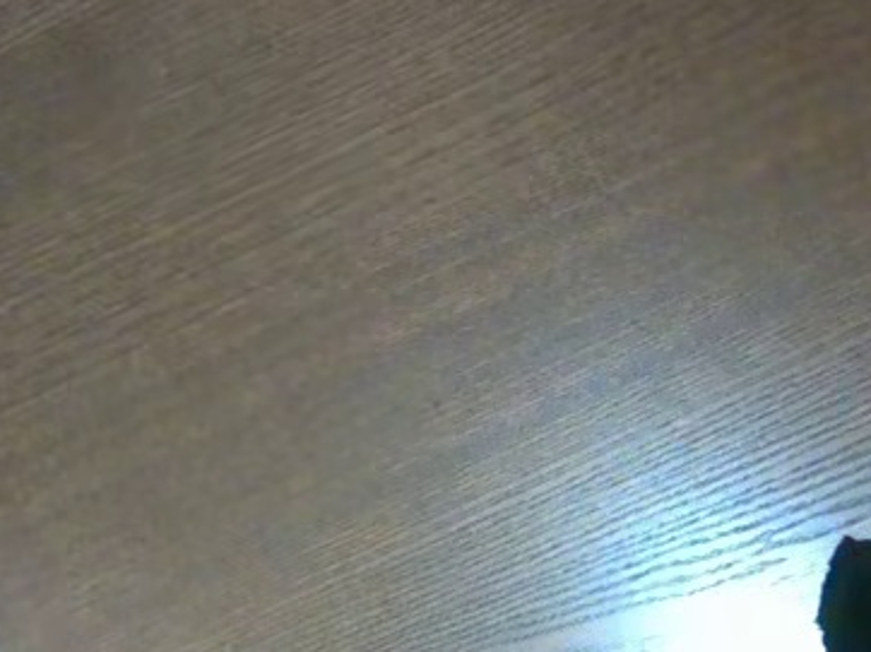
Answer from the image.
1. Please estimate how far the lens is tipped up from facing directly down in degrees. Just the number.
9
